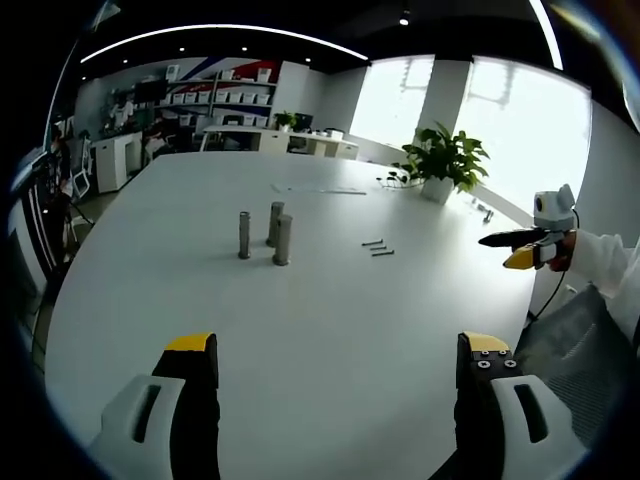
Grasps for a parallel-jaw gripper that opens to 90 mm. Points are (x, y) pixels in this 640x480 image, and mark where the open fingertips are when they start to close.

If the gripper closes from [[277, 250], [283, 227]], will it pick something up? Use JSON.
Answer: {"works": true}

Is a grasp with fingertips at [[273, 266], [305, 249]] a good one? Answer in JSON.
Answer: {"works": false, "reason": "misses"}

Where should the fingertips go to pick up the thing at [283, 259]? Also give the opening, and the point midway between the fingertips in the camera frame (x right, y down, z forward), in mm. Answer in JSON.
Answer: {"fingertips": [[273, 232], [291, 246]], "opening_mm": 38, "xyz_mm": [-66, -7, 264]}

